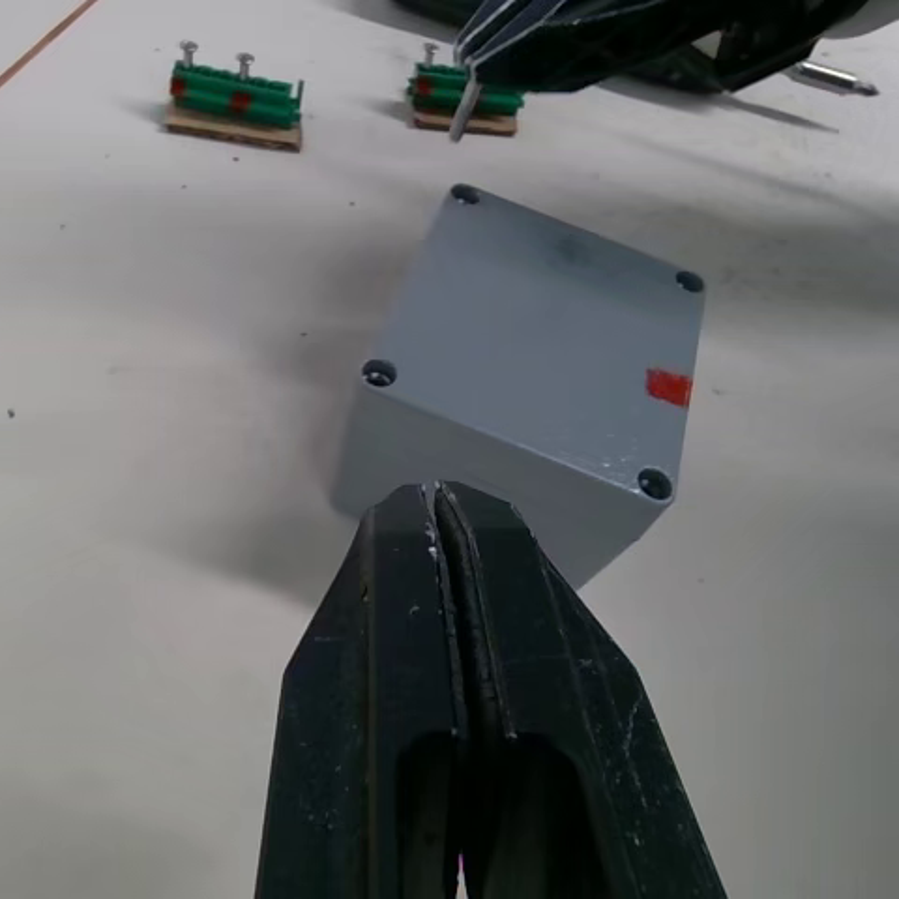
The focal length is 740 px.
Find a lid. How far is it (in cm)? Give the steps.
Pixel: (557, 343)
Edges: (405, 282), (690, 390)
Size in the image = sqrt((690 - 405)**2 + (390 - 282)**2) = 305 px
Actual size ~ 6.9 cm
Depth = focal length * actual size / size in the image = 740 * 6.9 / 305 = 16.7 cm
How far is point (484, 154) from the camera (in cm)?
29.6
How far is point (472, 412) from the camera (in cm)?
15.1
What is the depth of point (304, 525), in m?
0.194
